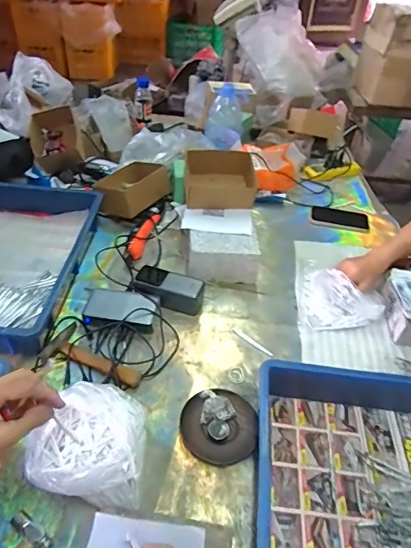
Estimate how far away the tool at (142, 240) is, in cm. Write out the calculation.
Edge pixels: (157, 212), (132, 261)
Real span across the view: about 12.3 cm
Span in pixels = sqrt((157 - 132)^2 + (261 - 212)^2) = 55 px
Focal length: about 420 px
Depth = focal length * real span / span in pixels = 420 * 12.3 / 55 = 93.9 cm
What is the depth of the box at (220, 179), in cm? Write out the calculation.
Edge pixels: (184, 179), (256, 179)
Real span across the view: about 16.4 cm
Span in pixels = 256 - 184 = 72 px
Depth = focal length * real span / span in pixels = 420 * 16.4 / 72 = 95.7 cm
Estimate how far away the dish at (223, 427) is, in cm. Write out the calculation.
Edge pixels: (179, 427), (257, 427)
Real span across the view: about 11.7 cm
Span in pixels = 257 - 179 = 78 px
Depth = focal length * real span / span in pixels = 420 * 11.7 / 78 = 63.0 cm
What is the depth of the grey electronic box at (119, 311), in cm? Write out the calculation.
Edge pixels: (84, 307), (153, 319)
Real span across the view: about 13.1 cm
Span in pixels = sqrt((153 - 84)^2 + (319 - 307)^2) = 70 px
Depth = focal length * real span / span in pixels = 420 * 13.1 / 70 = 78.6 cm
